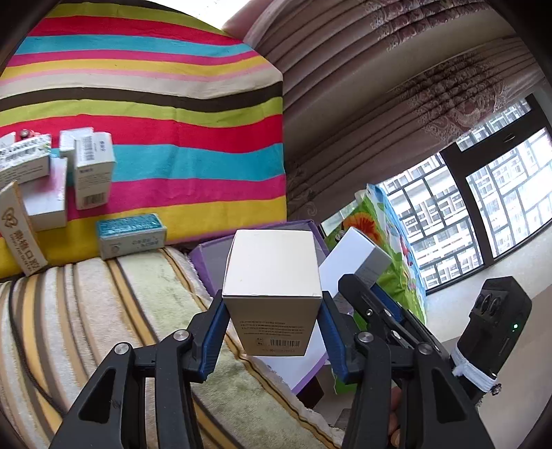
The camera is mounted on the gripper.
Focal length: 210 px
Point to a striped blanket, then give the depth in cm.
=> x=172, y=104, 30.9 cm
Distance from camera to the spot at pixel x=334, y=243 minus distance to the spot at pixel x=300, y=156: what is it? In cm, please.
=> Around -34.1 cm.
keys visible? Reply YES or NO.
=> NO.
